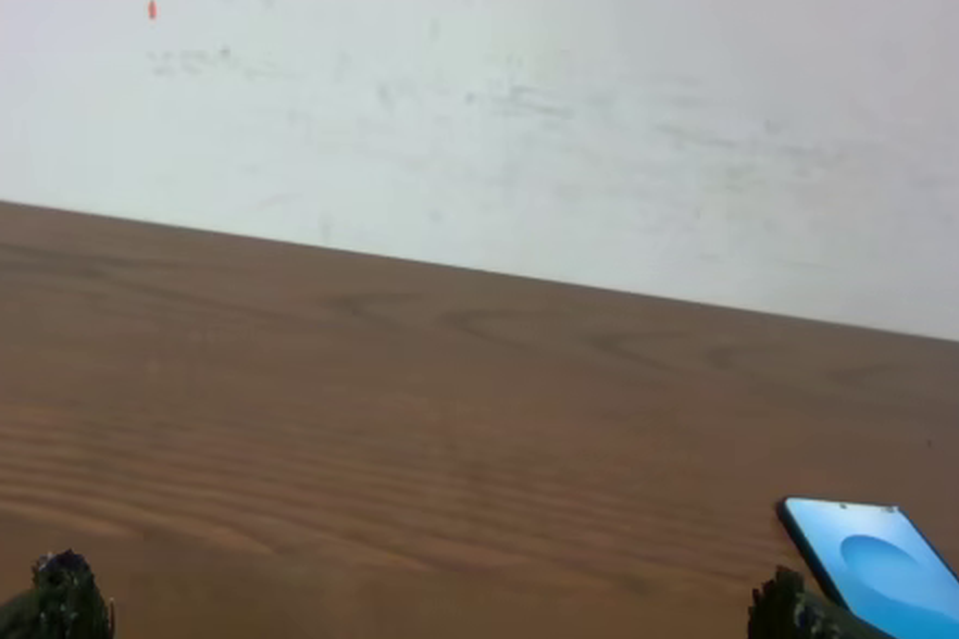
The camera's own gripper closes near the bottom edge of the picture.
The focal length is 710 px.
> Is the phone seen at x=879, y=568 right of the gripper or left of it?
Pretty sure it's right.
> Suppose you drive the end effector forward by 0.5 m. Would you still come up short of the phone seen at x=879, y=568? True or false?
false
